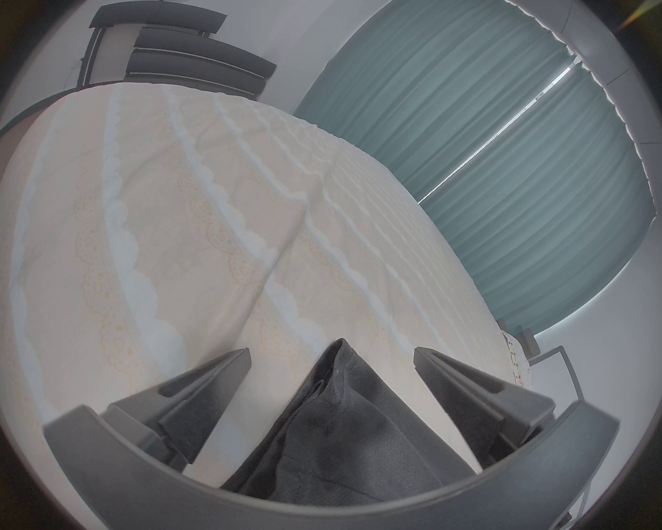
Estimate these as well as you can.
[request] Compare the depth of the surface at (x=224, y=288) and the surface at (x=358, y=145); which is closer to the camera?
[A] the surface at (x=358, y=145)
[B] the surface at (x=224, y=288)
[reply] [B]
[request] Does the surface at (x=369, y=122) lie farther from the camera than the surface at (x=262, y=130)?
[A] Yes
[B] No
[reply] [A]
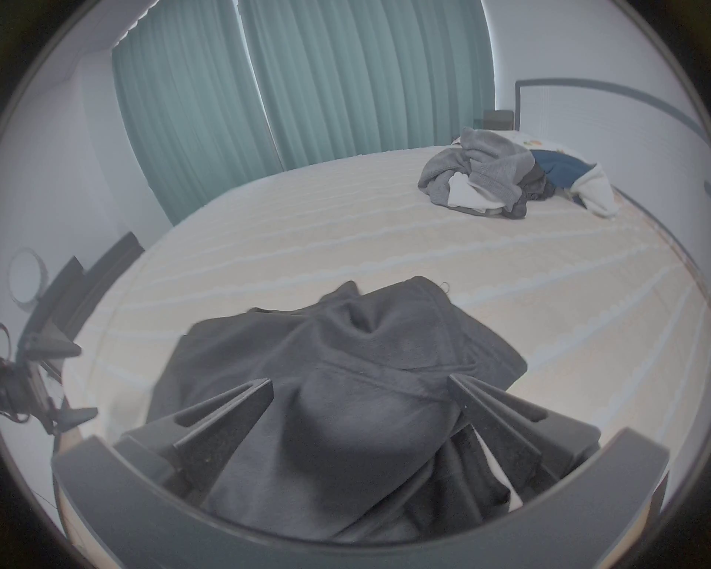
[request] Compare the depth of the surface at (x=181, y=230) and the surface at (x=445, y=238); which is closer to the camera?
[A] the surface at (x=445, y=238)
[B] the surface at (x=181, y=230)
[reply] [A]
[request] Does the surface at (x=287, y=132) lie farther from the camera than the surface at (x=511, y=160)?
[A] Yes
[B] No
[reply] [A]
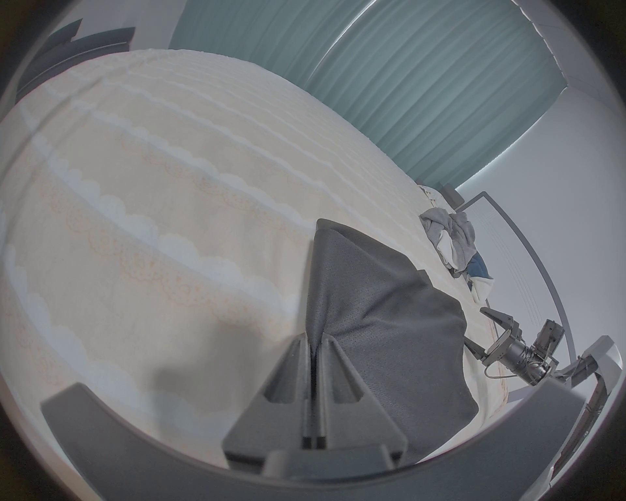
[request] Compare the depth of the surface at (x=322, y=313) and the surface at (x=441, y=283); which is closer to the camera?
[A] the surface at (x=322, y=313)
[B] the surface at (x=441, y=283)
[reply] [A]
[request] Does the surface at (x=312, y=191) lie farther from the camera than the surface at (x=343, y=113)?
[A] Yes
[B] No
[reply] [B]
